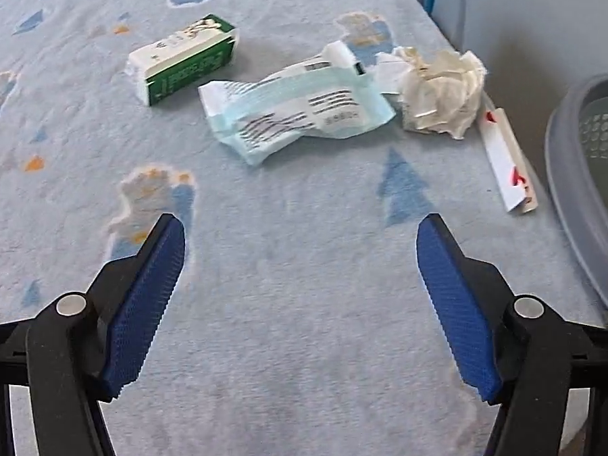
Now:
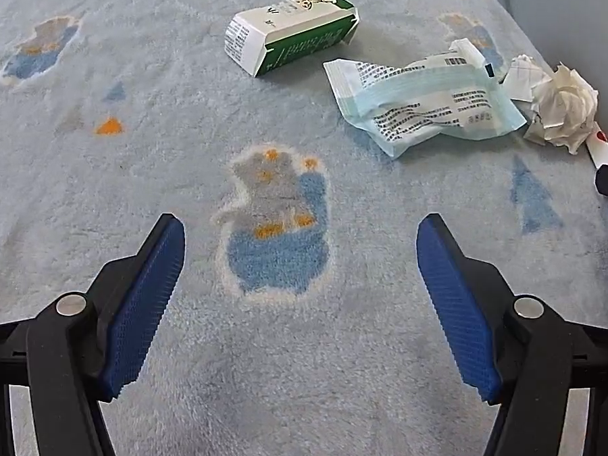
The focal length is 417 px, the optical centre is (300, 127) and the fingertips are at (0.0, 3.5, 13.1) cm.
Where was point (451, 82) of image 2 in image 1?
[309, 87]
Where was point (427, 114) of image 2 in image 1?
[283, 121]
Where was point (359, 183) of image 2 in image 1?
[223, 191]
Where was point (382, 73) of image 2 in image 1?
[242, 89]
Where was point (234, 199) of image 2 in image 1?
[120, 213]
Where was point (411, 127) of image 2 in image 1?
[272, 135]
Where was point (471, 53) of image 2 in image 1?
[338, 55]
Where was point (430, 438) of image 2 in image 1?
[268, 417]
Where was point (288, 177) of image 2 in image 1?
[164, 191]
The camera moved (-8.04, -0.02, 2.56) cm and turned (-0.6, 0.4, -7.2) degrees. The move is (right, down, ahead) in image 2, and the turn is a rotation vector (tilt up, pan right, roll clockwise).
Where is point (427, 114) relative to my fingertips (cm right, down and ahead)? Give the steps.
Same point in image 1: (283, 121)
Lens distortion: small
Corrected for the turn = (283, 121) rotated by (0.6, -0.4, 7.2) degrees = (281, 114)
Disparity in x = 281 − 427 = -146 px
Pixels from centre = 281 − 300 = -19 px
Depth = (focal length × move right − pixels from centre × move ahead) / disparity = (417 × (-8.04) − (-19) × 2.56) / (-146) = (-3352.68 − (-48.64)) / (-146) = -3304.04 / (-146) = 22.6 cm
Right of the camera ≈ 7.1 cm
Down from the camera ≈ -0.7 cm
Offset = (right, down, depth) − fingertips = (7.1, -0.7, 22.6) − (0.0, 3.5, 13.1) = (7.1, -4.2, 9.5) cm
Between the fingers? no
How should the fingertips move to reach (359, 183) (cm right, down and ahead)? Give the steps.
Same point in image 1: (223, 191)
Lens distortion: small
Corrected for the turn = (223, 191) rotated by (0.6, -0.4, 7.2) degrees = (213, 176)
Disparity in x = 213 − 359 = -146 px
Pixels from centre = 213 − 300 = -87 px
Depth = (focal length × move right − pixels from centre × move ahead) / disparity = (417 × (-8.04) − (-87) × 2.56) / (-146) = (-3352.68 − (-222.72)) / (-146) = -3129.96 / (-146) = 21.4 cm
Right of the camera = (x − centre x) × depth / focal length = (359 − 300) × 21.4 / 417 = 3.0 cm
Down from the camera = (y − centre y) × depth / focal length = (183 − 127) × 21.4 / 417 = 2.9 cm
Offset = (right, down, depth) − fingertips = (3.0, 2.9, 21.4) − (0.0, 3.5, 13.1) = (3.0, -0.6, 8.3) cm
Between the fingers? no
